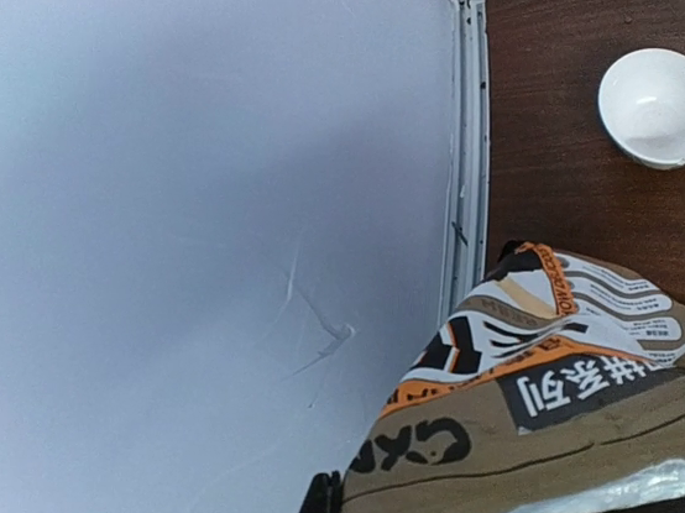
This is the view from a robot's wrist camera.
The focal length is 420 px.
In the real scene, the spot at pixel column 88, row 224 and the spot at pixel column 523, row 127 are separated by 42.5 cm, point to point.
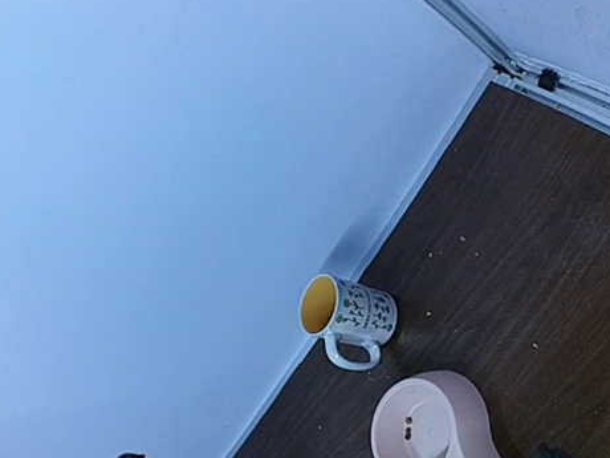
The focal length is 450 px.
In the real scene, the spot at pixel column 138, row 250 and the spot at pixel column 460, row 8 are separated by 58.5 cm, point to point.
